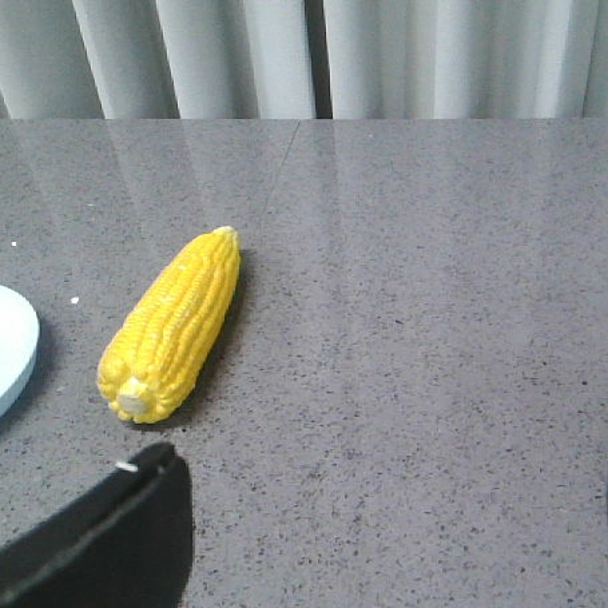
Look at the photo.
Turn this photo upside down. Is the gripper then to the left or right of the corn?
Left.

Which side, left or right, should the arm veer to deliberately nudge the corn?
Left.

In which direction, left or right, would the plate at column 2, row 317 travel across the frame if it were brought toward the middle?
Right.

